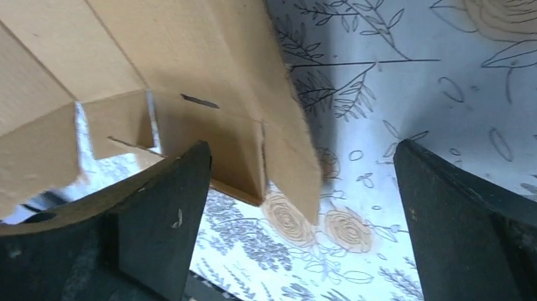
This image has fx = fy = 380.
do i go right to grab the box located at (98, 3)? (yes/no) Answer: no
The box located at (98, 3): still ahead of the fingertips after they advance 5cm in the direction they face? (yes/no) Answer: yes
